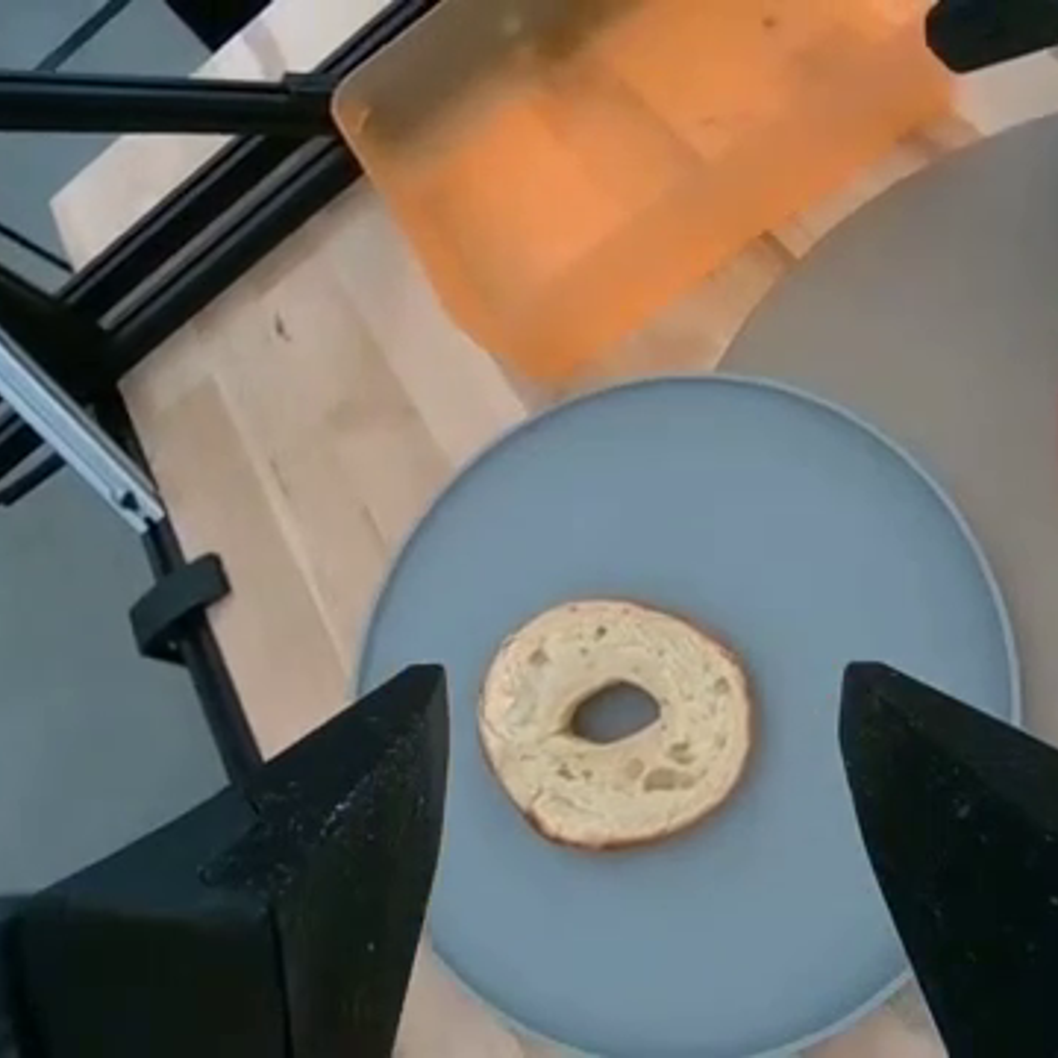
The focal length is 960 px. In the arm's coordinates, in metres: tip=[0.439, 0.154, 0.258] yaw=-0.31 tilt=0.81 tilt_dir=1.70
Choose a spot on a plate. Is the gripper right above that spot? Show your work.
Plate: at (868, 559)
Going straight down, the gripper lands at: (906, 830)
Error right in the image ~ -0.002 m
Error up in the image ~ 0.099 m
Image right, in the arm's axes = (cos(yaw), sin(yaw)) = (cos(-0.31), sin(-0.31)) = (0.952, -0.305)
Image up, in the arm's axes = (-sin(yaw), cos(yaw)) = (0.305, 0.952)
Move = error right * image right + error up * image up = -0.002 * (0.952, -0.305) + 0.099 * (0.305, 0.952) = (0.028, 0.095) m
Goal = tip + move = (0.439, 0.154) + (0.028, 0.095) = (0.467, 0.249) m
Length of the move = sqrt(0.028**2 + 0.095**2) = 0.099 m
Lined up (within 0.02 m)? 0.099 >= 0.02, so no
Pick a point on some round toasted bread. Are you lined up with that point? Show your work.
Round toasted bread: at (618, 721)
Going straight down, the gripper lands at: (906, 830)
Error right in the image ~ -0.102 m
Error up in the image ~ 0.043 m
Image right, in the arm's axes = (cos(yaw), sin(yaw)) = (cos(-0.31), sin(-0.31)) = (0.952, -0.305)
Image up, in the arm's axes = (-sin(yaw), cos(yaw)) = (0.305, 0.952)
Move = error right * image right + error up * image up = -0.102 * (0.952, -0.305) + 0.043 * (0.305, 0.952) = (-0.084, 0.072) m
Goal = tip + move = (0.439, 0.154) + (-0.084, 0.072) = (0.355, 0.226) m
Length of the move = sqrt((-0.084)**2 + 0.072**2) = 0.111 m
Lined up (within 0.02 m)? 0.111 >= 0.02, so no
